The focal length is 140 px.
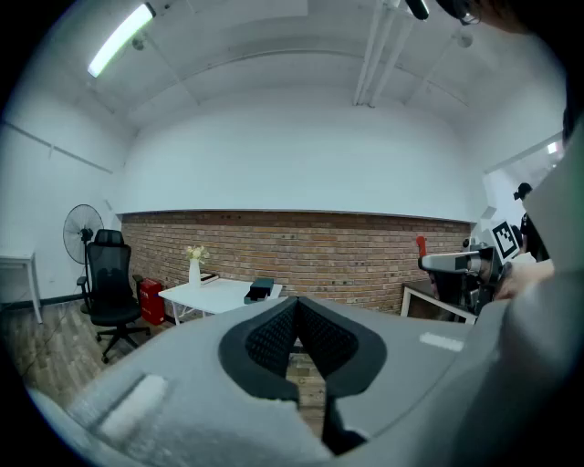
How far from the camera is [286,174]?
117.7 centimetres

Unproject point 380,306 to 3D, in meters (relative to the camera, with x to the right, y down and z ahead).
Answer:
(0.881, 0.764, 1.167)

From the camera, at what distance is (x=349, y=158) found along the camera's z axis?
45.51 inches

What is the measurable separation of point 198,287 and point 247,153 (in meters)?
1.290

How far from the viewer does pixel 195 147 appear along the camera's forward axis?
4.187ft

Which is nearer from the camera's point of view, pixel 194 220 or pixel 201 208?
pixel 201 208

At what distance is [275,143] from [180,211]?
1242mm

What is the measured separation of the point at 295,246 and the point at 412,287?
1204mm

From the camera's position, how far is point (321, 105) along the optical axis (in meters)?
1.218

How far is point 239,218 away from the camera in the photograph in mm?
1318

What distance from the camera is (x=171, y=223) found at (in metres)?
1.368

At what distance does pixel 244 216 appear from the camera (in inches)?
51.84

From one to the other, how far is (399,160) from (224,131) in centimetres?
192.6

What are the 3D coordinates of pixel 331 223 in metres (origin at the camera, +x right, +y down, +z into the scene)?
(0.360, -0.077, 1.266)

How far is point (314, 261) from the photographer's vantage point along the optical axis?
124.2 cm

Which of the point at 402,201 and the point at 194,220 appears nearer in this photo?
the point at 402,201

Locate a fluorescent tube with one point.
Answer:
(119, 41)

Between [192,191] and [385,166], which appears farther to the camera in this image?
[192,191]
